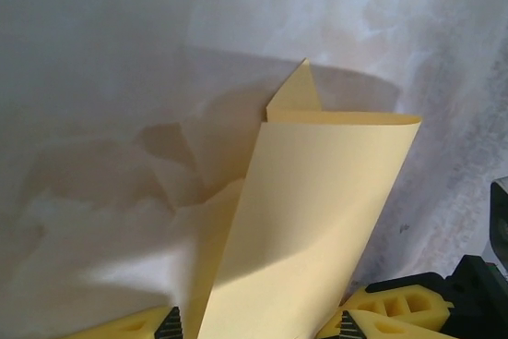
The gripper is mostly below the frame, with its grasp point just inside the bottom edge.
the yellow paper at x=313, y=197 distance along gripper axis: 4.0 centimeters
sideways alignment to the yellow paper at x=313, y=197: 1.7 centimeters to the right
